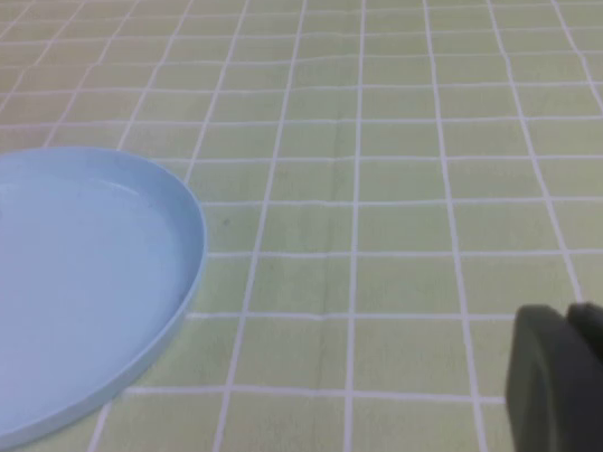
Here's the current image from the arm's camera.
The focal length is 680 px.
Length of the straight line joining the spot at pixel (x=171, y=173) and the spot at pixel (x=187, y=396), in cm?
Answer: 12.9 cm.
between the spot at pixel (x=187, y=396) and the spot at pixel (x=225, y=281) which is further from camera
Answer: The spot at pixel (x=225, y=281).
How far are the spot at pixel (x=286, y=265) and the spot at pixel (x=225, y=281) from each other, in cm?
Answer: 3.1 cm.
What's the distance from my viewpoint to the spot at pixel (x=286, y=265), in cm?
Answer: 33.1 cm.
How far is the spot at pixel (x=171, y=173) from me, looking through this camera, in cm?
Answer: 35.9 cm.
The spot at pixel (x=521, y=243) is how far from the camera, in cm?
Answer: 33.1 cm.
